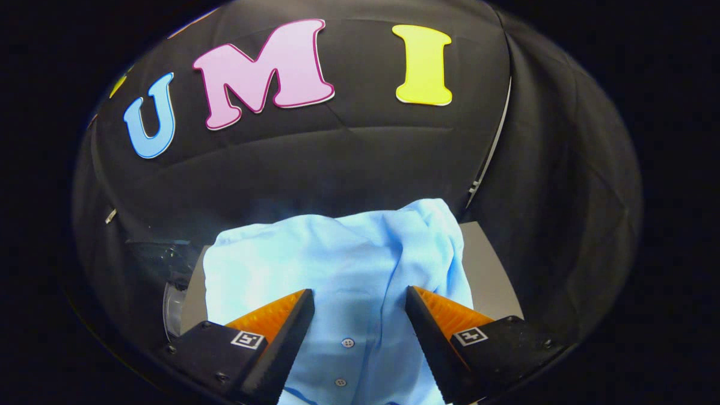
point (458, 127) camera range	0.48 m
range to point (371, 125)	0.46 m
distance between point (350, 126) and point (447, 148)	0.30 m
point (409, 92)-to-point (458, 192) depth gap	0.28 m
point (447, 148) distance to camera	0.53 m
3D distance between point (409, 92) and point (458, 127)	0.19 m
